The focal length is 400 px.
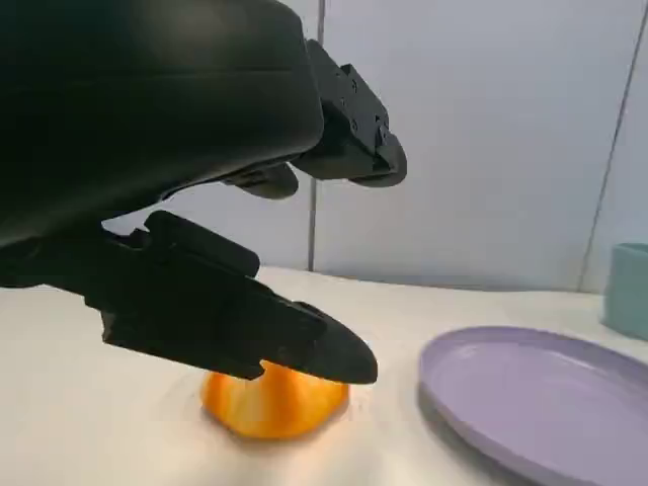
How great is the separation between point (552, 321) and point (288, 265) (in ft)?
1.22

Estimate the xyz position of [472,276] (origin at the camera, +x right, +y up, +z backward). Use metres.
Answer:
(0.217, -0.049, -0.605)

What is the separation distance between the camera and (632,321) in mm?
448

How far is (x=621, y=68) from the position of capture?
50.4 cm

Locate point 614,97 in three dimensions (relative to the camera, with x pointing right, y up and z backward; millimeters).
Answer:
(372, 193, -515)

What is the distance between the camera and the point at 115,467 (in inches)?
9.08

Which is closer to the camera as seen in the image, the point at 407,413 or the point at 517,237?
the point at 407,413

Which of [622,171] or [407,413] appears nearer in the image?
[407,413]

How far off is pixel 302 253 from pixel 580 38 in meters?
0.47

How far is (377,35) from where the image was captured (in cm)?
51.8

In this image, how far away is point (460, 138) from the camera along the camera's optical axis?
1.786ft

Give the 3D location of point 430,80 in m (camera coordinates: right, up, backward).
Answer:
(0.134, 0.218, -0.526)

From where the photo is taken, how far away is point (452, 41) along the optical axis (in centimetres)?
51.0

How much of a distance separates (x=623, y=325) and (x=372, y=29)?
1.561ft

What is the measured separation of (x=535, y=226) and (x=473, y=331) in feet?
0.89

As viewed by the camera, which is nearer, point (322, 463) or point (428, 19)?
point (322, 463)

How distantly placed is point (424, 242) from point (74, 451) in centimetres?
48.5

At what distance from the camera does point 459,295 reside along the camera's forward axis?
0.57m

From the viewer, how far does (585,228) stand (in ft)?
1.87

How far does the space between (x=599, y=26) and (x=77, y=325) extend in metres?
0.69

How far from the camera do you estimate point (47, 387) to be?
0.975ft
